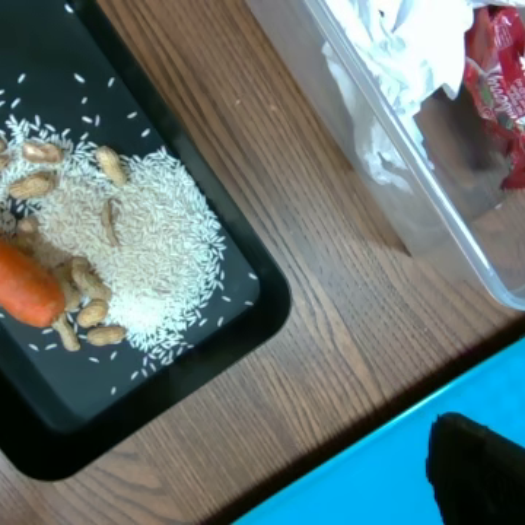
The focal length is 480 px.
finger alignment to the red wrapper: 15.7 cm to the right / 5.1 cm up.
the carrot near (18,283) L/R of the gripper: Left.
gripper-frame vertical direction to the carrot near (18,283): Down.
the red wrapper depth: 25.3 cm.
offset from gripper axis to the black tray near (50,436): 10.1 cm to the left / 16.2 cm down.
